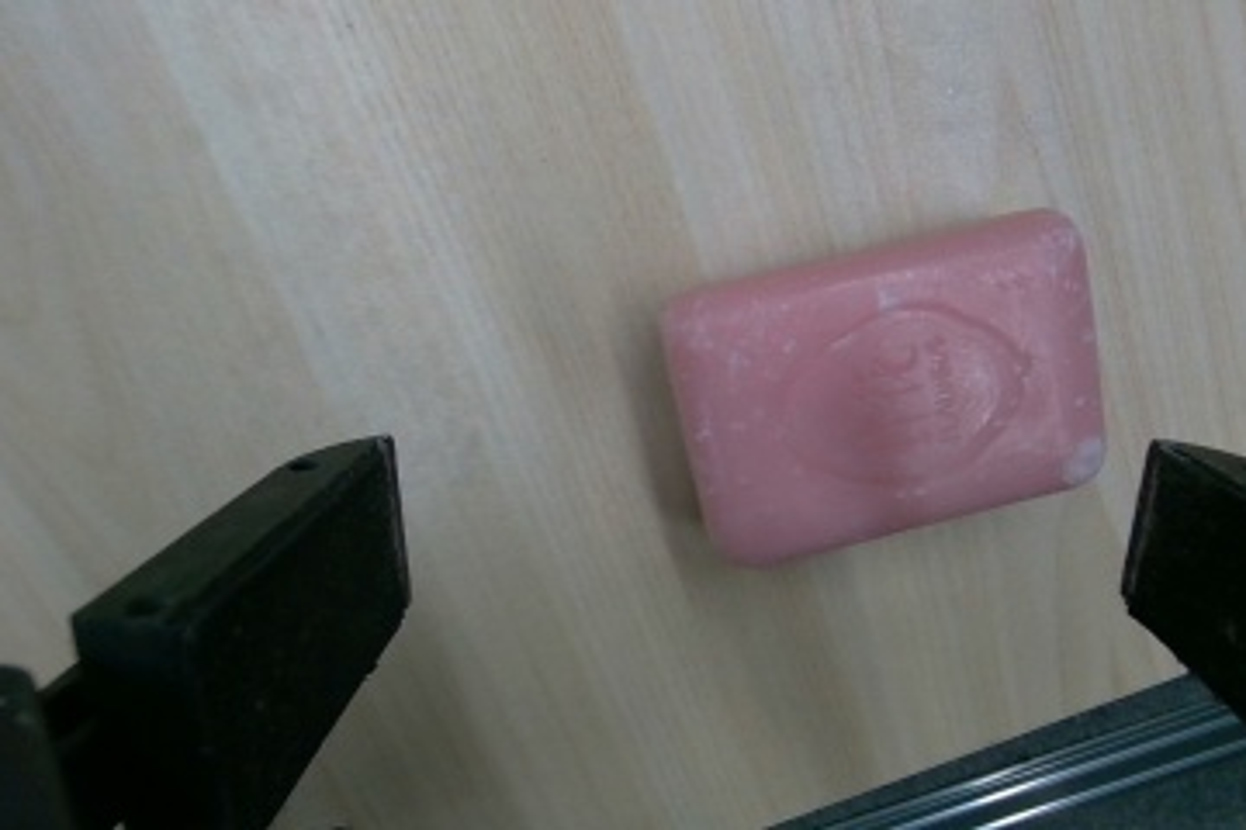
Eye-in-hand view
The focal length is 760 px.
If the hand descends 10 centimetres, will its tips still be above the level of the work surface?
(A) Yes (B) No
B

